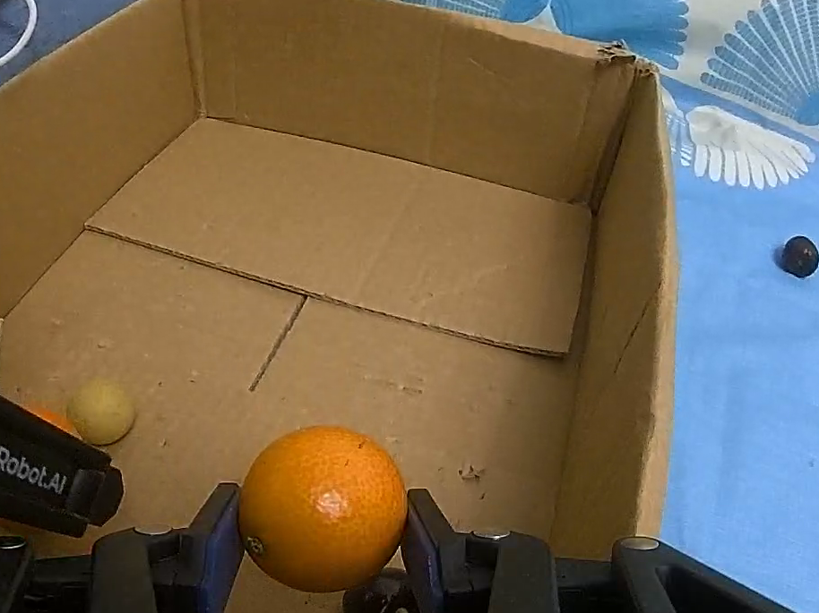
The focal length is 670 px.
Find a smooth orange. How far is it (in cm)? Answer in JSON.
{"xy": [323, 495], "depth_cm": 12.4}
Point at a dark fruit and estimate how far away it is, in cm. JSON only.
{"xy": [801, 257], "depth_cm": 36.6}
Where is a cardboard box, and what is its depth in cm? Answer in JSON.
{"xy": [273, 212], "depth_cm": 36.5}
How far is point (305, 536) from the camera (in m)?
0.122
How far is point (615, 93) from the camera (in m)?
0.314
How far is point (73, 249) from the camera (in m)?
0.346
